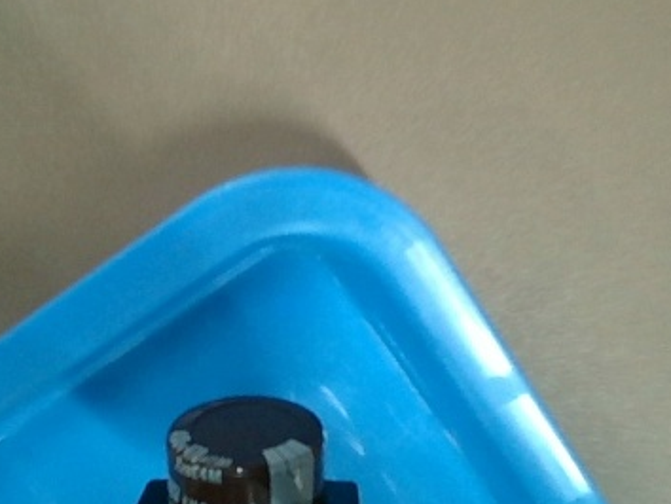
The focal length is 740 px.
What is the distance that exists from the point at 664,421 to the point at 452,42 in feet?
0.391

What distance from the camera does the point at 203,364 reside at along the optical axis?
0.606 feet

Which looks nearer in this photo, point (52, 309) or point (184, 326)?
point (52, 309)

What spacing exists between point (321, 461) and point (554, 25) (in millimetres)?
115

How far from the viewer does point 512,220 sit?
18.7 centimetres

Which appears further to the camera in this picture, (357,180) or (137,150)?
(137,150)

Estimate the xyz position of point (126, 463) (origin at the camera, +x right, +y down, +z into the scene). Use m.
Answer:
(-0.055, 0.055, 0.188)

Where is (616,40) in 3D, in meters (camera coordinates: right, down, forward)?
(0.067, -0.050, 0.179)

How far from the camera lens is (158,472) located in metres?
0.190

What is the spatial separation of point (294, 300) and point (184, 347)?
0.099 feet

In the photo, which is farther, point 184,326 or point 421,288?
point 184,326

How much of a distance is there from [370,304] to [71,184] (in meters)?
0.078

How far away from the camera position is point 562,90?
0.592ft

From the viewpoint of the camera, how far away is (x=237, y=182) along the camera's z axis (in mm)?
145

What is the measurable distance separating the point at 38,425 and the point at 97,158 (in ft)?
0.232

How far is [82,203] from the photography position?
0.174 metres

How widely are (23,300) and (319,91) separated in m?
0.089

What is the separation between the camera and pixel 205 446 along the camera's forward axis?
5.00 inches

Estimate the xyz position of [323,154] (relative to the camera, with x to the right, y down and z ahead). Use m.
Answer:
(-0.003, -0.023, 0.178)

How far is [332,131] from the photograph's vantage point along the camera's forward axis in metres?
0.177

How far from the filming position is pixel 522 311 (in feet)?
0.634
